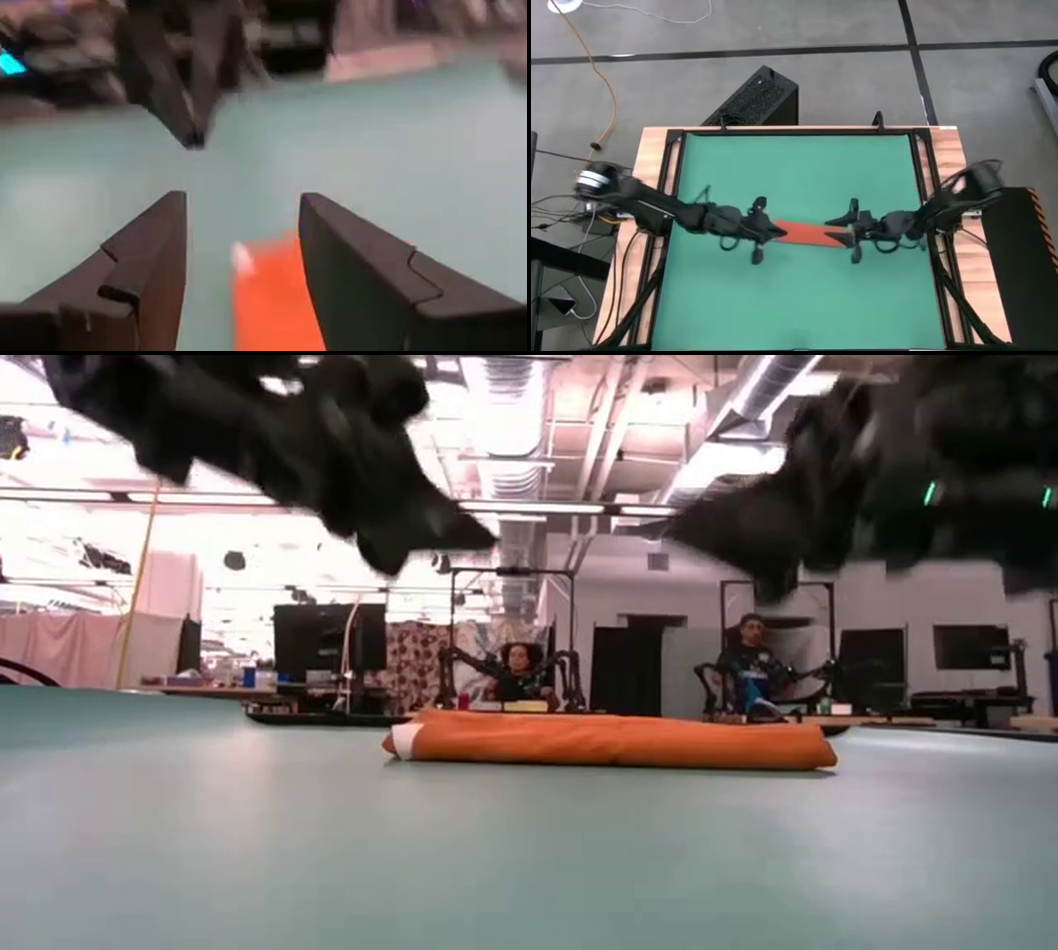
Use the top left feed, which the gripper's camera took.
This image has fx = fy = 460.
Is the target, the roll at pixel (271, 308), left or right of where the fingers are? Right
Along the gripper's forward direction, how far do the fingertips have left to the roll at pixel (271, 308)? Roughly 0.156m
